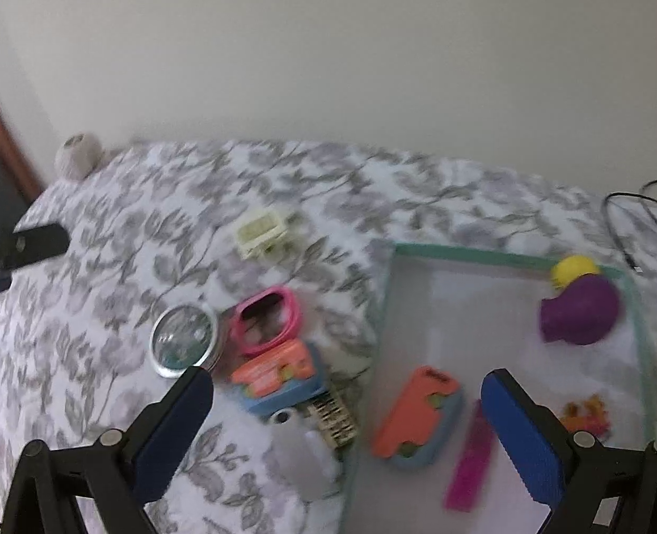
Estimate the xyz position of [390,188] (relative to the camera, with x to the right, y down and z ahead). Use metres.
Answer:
(0.066, -0.085, 0.339)

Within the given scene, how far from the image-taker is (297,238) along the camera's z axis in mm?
314

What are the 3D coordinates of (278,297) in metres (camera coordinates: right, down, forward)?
(-0.041, 0.026, 0.267)

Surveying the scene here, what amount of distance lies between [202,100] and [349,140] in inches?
10.26

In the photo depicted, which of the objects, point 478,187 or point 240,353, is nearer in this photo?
point 240,353

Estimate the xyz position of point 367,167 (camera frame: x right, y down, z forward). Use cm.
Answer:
(4.4, -11.7, 36.7)

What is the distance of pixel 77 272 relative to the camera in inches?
13.70

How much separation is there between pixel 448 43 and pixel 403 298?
28.9 cm

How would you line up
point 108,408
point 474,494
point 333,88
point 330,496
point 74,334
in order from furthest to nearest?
point 333,88
point 74,334
point 108,408
point 330,496
point 474,494

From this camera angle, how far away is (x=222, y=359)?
0.814 feet

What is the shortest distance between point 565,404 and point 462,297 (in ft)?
0.40

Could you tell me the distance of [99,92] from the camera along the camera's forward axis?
0.50 metres

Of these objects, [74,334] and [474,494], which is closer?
[474,494]

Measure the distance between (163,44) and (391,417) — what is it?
59.3cm

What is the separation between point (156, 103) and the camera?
19.36 inches

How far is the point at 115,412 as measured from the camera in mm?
227

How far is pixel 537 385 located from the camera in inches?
7.48

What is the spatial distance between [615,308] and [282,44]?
0.46 metres

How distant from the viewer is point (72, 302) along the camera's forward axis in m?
0.32

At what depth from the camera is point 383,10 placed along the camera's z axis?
0.915 ft

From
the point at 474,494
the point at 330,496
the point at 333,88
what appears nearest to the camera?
the point at 474,494

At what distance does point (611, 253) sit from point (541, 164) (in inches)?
6.19
